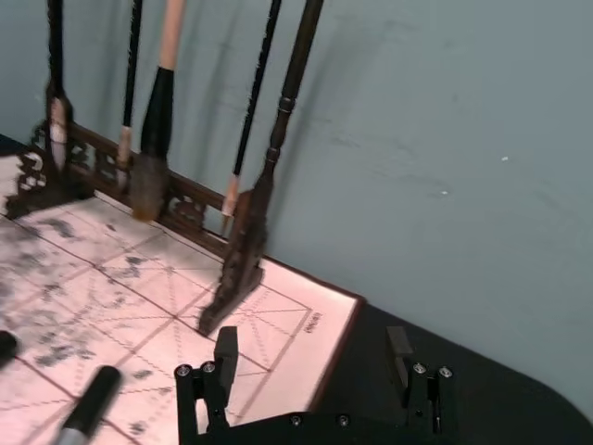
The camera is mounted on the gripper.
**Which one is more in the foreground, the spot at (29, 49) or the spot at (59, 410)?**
The spot at (59, 410), it seems.

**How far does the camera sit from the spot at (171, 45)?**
The depth is 27.8 cm.

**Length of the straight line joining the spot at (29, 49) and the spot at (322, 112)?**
About 41.5 cm apart.

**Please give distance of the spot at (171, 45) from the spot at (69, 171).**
Somewhere around 20.9 cm.

